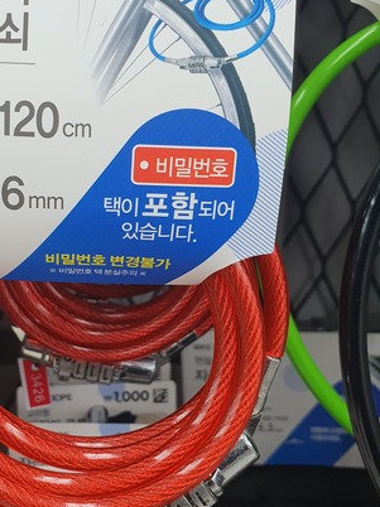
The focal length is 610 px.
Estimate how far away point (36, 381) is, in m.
0.252
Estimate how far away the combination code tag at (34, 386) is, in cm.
25.3
